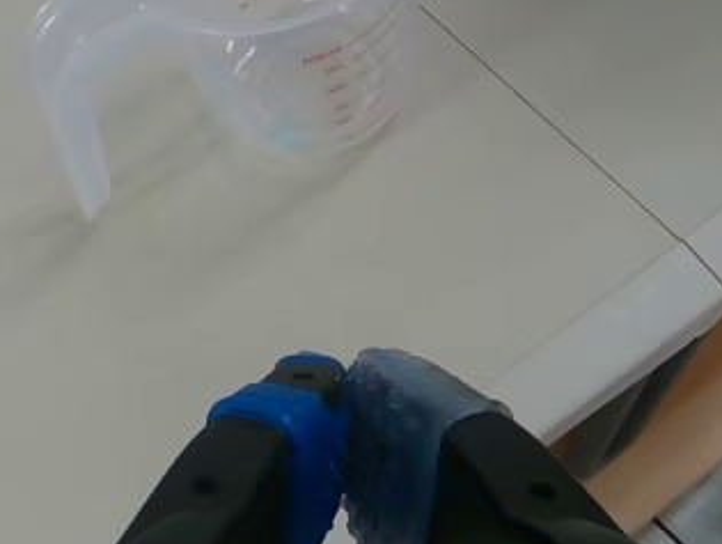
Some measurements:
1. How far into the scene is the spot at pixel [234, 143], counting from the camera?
0.336 m
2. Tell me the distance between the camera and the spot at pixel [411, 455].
0.110 m
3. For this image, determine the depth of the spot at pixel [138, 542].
0.080 m
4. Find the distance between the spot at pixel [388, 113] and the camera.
0.330 m
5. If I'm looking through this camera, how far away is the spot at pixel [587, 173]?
0.317 m
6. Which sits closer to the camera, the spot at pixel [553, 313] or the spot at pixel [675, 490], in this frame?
the spot at pixel [553, 313]
